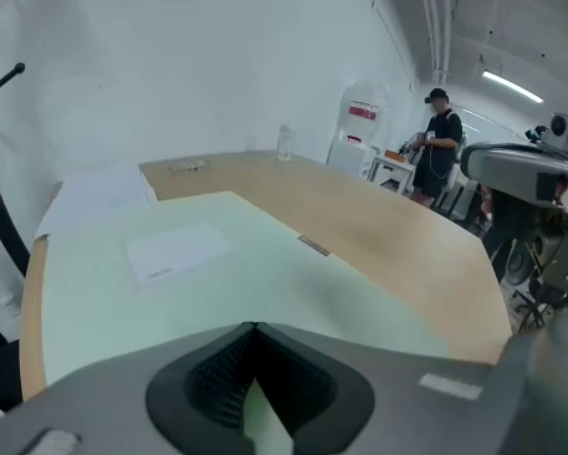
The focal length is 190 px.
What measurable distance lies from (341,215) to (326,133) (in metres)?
1.095

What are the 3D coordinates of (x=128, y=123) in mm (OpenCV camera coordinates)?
(-445, -319, 400)

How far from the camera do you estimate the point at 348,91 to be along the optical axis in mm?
1204

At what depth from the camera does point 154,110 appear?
444mm

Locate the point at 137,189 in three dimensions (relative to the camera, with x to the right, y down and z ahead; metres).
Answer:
(-0.300, -0.083, 0.314)

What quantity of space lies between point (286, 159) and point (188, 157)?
1.313ft

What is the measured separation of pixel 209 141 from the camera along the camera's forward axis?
654 mm

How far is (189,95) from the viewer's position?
0.505 meters

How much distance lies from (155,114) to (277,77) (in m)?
0.577

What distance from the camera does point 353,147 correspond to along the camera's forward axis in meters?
1.314

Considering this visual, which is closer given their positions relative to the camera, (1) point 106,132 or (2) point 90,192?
(2) point 90,192

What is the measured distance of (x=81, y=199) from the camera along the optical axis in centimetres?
23.7

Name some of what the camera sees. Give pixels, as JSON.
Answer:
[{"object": "white label", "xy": [179, 254]}]

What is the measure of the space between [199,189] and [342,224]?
323 millimetres

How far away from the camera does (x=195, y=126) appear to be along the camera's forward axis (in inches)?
22.88

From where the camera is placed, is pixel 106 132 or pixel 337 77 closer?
pixel 106 132

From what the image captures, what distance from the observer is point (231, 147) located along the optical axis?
29.52 inches

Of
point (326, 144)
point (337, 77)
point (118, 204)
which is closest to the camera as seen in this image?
point (118, 204)
